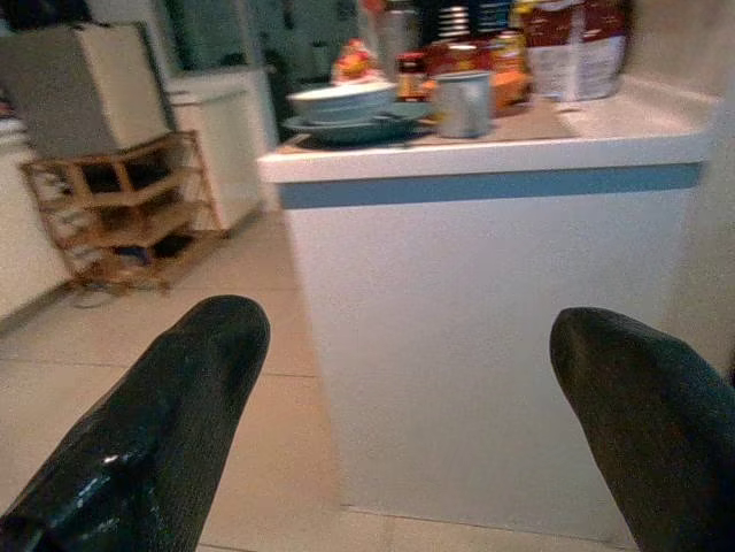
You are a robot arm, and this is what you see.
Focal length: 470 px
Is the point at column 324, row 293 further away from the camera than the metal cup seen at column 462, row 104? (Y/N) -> Y
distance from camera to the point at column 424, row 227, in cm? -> Approximately 66.3 cm.
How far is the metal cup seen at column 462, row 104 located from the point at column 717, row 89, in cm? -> My estimate is 27.8 cm.
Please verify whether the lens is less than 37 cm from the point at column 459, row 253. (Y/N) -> N
